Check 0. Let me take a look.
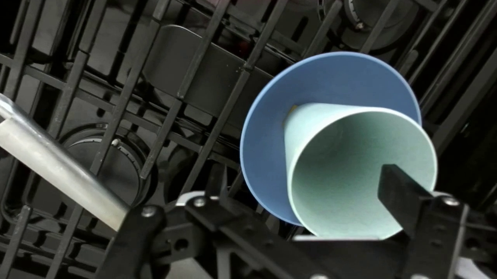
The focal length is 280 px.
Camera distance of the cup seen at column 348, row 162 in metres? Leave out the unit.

0.270

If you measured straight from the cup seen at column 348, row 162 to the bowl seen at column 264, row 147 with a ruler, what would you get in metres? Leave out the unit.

0.083

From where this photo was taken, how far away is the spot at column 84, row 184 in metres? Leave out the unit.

0.220

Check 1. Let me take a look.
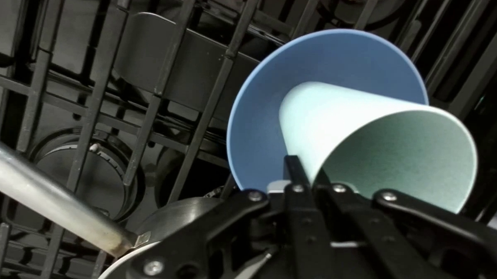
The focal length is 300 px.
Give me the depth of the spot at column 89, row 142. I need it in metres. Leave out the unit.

0.300

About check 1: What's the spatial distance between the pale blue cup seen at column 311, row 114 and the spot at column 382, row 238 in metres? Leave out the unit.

0.103

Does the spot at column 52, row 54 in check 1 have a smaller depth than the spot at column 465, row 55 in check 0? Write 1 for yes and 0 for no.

1

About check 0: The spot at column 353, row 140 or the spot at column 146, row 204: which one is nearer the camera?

spot at column 353, row 140

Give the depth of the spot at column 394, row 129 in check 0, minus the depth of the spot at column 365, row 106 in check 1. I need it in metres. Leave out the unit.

0.044

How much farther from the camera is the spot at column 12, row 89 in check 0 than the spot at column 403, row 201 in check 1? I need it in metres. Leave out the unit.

0.171

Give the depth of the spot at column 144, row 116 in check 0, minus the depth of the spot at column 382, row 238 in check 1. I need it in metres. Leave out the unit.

0.236

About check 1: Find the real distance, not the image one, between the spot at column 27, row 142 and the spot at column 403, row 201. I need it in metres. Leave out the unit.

0.328

